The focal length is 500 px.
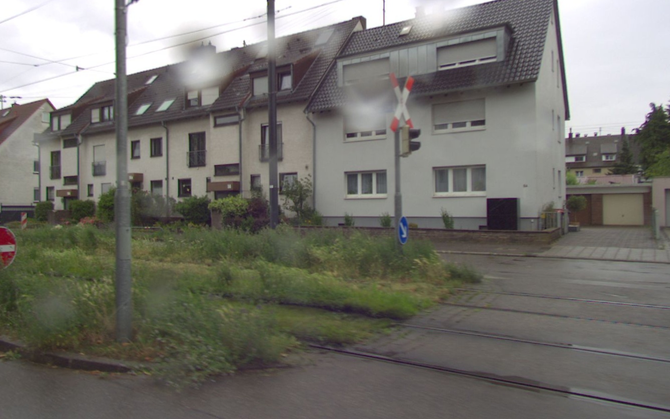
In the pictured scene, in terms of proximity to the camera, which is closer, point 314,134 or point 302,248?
point 302,248

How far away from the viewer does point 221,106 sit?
93.6 ft

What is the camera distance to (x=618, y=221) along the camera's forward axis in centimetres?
3428

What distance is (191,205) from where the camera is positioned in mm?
28205

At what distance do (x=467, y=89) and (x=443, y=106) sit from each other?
164 centimetres

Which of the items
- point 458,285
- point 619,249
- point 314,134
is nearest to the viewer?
point 458,285

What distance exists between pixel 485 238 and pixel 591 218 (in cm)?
1993

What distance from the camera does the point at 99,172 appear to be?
3503 centimetres

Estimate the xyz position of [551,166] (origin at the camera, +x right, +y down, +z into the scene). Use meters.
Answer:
(9.96, -1.93, 24.13)

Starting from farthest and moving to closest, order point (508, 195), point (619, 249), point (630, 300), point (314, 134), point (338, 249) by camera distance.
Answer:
point (314, 134) → point (508, 195) → point (619, 249) → point (338, 249) → point (630, 300)

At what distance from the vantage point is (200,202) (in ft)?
92.9

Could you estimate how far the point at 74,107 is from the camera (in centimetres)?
4048

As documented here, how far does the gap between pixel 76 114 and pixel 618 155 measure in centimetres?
7498

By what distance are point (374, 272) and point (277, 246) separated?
9.77ft

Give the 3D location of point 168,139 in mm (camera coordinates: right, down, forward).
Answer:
(-10725, -4372, 31294)

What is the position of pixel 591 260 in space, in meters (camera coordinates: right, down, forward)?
(6.94, 1.33, 14.35)

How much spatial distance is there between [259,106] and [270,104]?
0.81 metres

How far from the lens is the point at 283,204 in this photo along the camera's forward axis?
26.8 m

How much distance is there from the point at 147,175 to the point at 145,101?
6538 mm

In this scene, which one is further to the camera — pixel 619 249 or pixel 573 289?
pixel 619 249

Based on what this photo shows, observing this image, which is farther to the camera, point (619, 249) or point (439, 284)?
point (619, 249)

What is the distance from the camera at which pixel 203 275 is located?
34.9 feet

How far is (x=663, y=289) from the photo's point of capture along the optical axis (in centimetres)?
889
